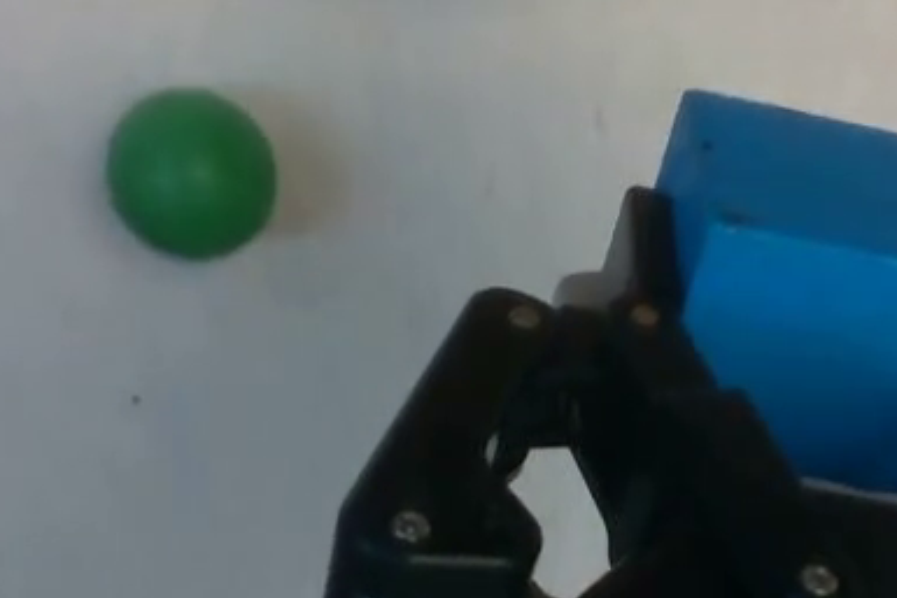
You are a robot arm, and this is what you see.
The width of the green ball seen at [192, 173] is 0.04 meters.
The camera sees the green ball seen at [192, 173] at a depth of 0.36 meters.
